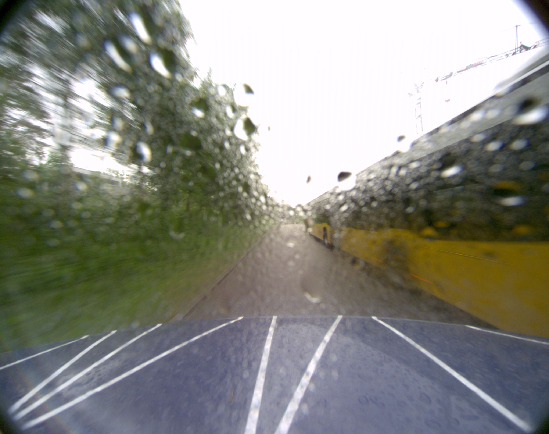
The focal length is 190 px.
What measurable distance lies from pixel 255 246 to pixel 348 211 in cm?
624

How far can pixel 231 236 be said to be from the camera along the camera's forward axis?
44.6 ft

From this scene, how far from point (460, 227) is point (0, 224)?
9287 mm

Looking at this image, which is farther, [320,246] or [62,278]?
[320,246]

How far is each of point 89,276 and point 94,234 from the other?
2372 mm

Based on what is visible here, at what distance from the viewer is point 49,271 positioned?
13.6ft

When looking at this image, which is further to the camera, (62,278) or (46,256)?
(46,256)

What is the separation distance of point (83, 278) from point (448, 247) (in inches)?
251

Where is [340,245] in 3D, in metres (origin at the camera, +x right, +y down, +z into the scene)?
(2.39, 0.97, 7.11)

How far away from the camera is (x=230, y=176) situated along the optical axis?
11.0 metres

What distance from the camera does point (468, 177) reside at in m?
4.26

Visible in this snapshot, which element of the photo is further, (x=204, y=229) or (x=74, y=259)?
(x=204, y=229)

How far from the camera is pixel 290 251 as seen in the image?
962cm

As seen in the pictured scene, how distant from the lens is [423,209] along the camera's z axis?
6214mm

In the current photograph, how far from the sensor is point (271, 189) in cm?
3335

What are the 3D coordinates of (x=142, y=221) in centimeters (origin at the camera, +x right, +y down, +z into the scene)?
(-605, 9, 872)

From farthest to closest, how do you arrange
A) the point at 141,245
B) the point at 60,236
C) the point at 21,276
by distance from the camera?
the point at 141,245 → the point at 60,236 → the point at 21,276

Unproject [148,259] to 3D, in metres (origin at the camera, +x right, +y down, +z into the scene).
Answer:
(-3.80, 1.22, 5.76)

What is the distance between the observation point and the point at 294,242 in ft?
42.2

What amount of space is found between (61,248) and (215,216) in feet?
54.8

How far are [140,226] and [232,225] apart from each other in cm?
1324

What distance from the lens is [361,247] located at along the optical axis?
17.2ft

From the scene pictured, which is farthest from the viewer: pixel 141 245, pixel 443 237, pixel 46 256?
pixel 141 245
